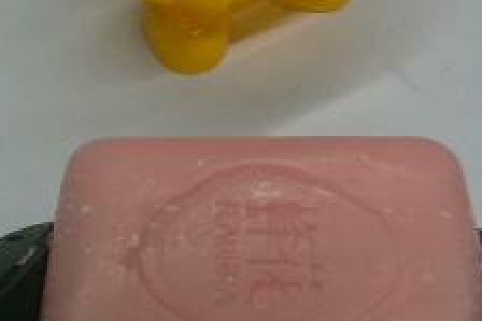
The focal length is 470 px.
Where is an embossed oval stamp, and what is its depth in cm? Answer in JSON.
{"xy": [267, 257], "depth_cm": 7.6}
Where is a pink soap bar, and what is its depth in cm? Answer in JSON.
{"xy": [267, 296], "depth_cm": 7.4}
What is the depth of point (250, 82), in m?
0.169
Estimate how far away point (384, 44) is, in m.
0.178
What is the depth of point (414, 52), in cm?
17.7
